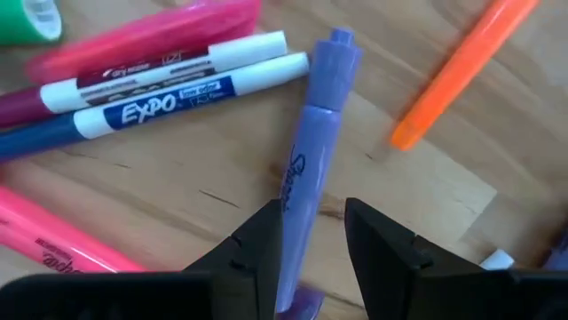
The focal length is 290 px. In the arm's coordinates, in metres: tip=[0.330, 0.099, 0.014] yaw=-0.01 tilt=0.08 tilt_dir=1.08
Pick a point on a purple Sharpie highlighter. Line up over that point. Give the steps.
Purple Sharpie highlighter: at (311, 178)
Where the gripper would land: (313, 199)
Error right in the image: about -0.001 m
Error up in the image: about 0.009 m
Image right, in the arm's axes = (cos(yaw), sin(yaw)) = (cos(-0.01), sin(-0.01)) = (1.000, -0.010)
Image up, in the arm's axes = (-sin(yaw), cos(yaw)) = (0.010, 1.000)
Move = error right * image right + error up * image up = -0.001 * (1.000, -0.010) + 0.009 * (0.010, 1.000) = (-0.001, 0.009) m
Goal = tip + move = (0.330, 0.099) + (-0.001, 0.009) = (0.329, 0.108) m
Distance to move = sqrt((-0.001)^2 + 0.009^2) = 0.009 m
Lined up before moving (within 0.02 m)? 0.009 < 0.02, so yes
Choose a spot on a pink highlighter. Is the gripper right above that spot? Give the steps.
Pink highlighter: at (142, 40)
Where the gripper would land: (313, 199)
Error right in the image: about -0.063 m
Error up in the image: about 0.060 m
Image right, in the arm's axes = (cos(yaw), sin(yaw)) = (cos(-0.01), sin(-0.01)) = (1.000, -0.010)
Image up, in the arm's axes = (-sin(yaw), cos(yaw)) = (0.010, 1.000)
Move = error right * image right + error up * image up = -0.063 * (1.000, -0.010) + 0.060 * (0.010, 1.000) = (-0.062, 0.061) m
Goal = tip + move = (0.330, 0.099) + (-0.062, 0.061) = (0.268, 0.160) m
Distance to move = sqrt((-0.062)^2 + 0.061^2) = 0.087 m
Lined up (within 0.02 m)? 0.087 >= 0.02, so no
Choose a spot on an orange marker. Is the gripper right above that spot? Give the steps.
Orange marker: at (466, 66)
Where the gripper would land: (313, 199)
Error right in the image: about 0.061 m
Error up in the image: about 0.053 m
Image right, in the arm's axes = (cos(yaw), sin(yaw)) = (cos(-0.01), sin(-0.01)) = (1.000, -0.010)
Image up, in the arm's axes = (-sin(yaw), cos(yaw)) = (0.010, 1.000)
Move = error right * image right + error up * image up = 0.061 * (1.000, -0.010) + 0.053 * (0.010, 1.000) = (0.062, 0.052) m
Goal = tip + move = (0.330, 0.099) + (0.062, 0.052) = (0.392, 0.151) m
Distance to move = sqrt(0.062^2 + 0.052^2) = 0.081 m
Lined up (within 0.02 m)? 0.081 >= 0.02, so no
